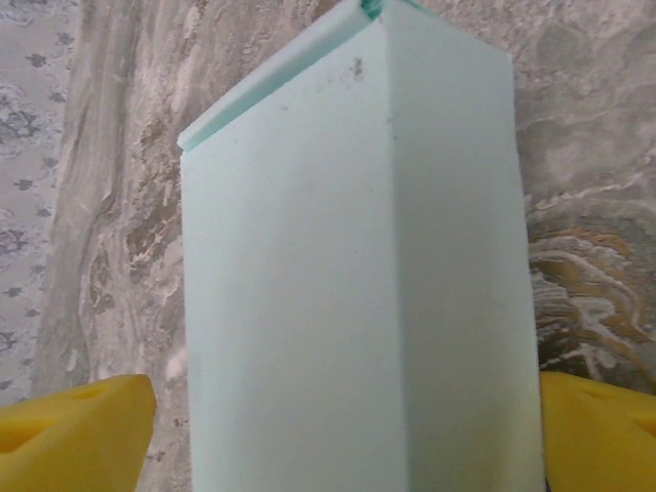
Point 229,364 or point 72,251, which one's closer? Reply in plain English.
Between point 72,251 and point 229,364, the one more in the foreground is point 229,364.
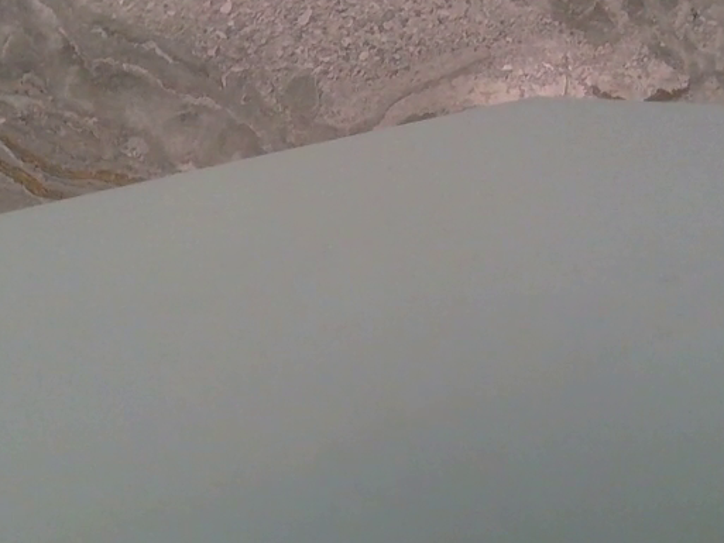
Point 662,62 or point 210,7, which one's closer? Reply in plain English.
Between point 210,7 and point 662,62, the one more in the foreground is point 210,7.
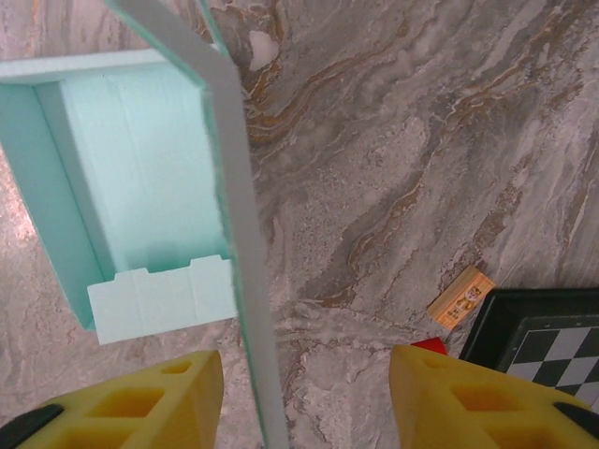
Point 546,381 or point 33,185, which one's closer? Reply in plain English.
Between point 33,185 and point 546,381, the one more in the foreground is point 33,185.
